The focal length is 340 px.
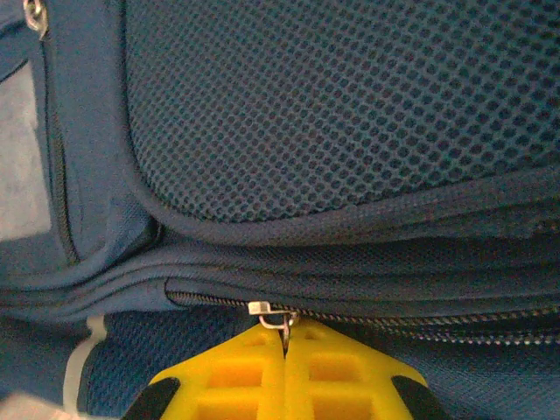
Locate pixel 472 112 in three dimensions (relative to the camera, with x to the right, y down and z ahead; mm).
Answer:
(36, -18, 63)

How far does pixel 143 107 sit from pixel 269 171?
0.156 feet

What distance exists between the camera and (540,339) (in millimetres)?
71

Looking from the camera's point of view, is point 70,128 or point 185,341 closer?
point 185,341

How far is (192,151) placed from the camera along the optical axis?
3.48 inches

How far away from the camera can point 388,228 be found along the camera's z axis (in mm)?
69

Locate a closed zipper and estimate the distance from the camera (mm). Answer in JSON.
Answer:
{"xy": [421, 316], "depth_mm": 73}

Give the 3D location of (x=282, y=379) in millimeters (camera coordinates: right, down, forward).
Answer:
(0, 32, 64)

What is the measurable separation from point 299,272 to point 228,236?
0.063 ft

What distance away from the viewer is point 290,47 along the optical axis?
8.2 cm

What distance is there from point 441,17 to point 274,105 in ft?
0.127

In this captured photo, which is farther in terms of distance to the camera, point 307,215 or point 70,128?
point 70,128

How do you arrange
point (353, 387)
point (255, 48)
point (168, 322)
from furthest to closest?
point (168, 322)
point (255, 48)
point (353, 387)

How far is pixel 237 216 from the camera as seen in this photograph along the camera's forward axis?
80mm

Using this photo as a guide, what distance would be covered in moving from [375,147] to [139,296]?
0.081 meters

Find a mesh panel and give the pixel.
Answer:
(332,105)

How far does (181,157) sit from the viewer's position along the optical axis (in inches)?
3.52

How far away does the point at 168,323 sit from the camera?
0.109 metres

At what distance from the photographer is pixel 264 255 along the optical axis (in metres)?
0.087
